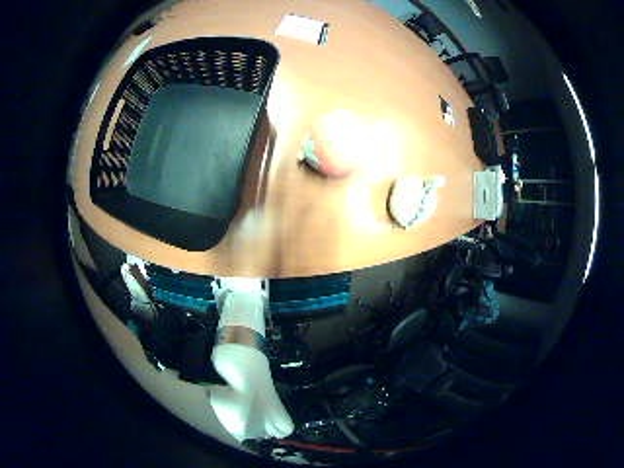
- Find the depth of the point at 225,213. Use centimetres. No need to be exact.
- Approximately 24 cm.
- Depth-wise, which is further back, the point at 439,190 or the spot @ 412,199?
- The point at 439,190.
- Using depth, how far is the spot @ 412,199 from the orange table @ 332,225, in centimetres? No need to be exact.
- Approximately 20 cm.
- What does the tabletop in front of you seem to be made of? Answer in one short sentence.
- It seems to be made of wood or a wood-look laminate.
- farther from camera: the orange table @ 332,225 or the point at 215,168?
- The orange table @ 332,225.
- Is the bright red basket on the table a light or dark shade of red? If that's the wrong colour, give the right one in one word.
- Black
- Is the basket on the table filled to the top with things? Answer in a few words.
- No, it looks empty.
